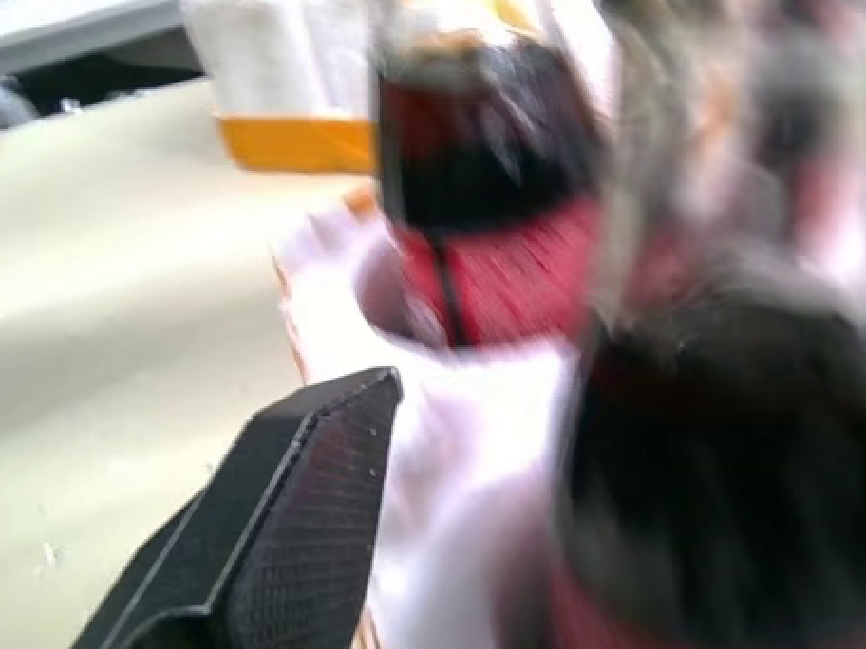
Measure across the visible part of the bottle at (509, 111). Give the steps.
True span ≈ 4.2 cm
Edges: (376, 122), (588, 105)
Apparent span = √((588 − 376)² + (122 − 105)²) = 213 px
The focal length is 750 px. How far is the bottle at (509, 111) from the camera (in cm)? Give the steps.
Depth = focal length × true span ÷ apparent span = 750 × 4.2 ÷ 213 = 14.8 cm
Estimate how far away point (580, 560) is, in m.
0.077
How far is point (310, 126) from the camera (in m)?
0.405
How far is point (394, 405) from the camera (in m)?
0.097
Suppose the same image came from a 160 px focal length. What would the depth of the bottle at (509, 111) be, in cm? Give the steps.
Depth = focal length × true span ÷ apparent span = 160 × 4.2 ÷ 213 = 3.2 cm
